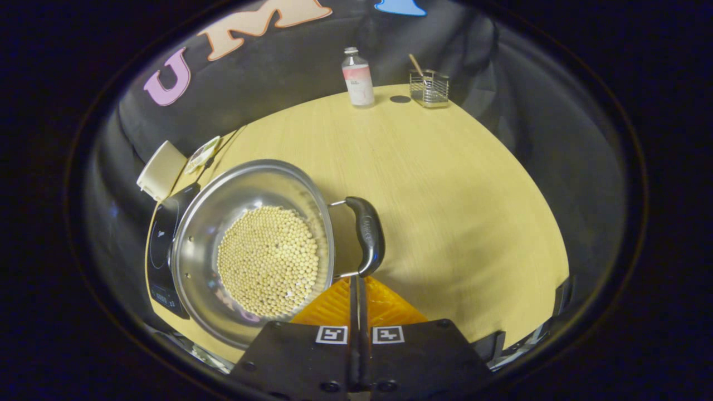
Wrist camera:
What's the camera's distance to the surface at (321, 311)? Roughly is fine.
=> 9 cm.
At which pixel can you see the table, and how far away, in cm?
=> (434, 184), 24 cm
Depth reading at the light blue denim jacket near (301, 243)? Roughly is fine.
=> I can't tell, because I don't see any light blue denim jacket.
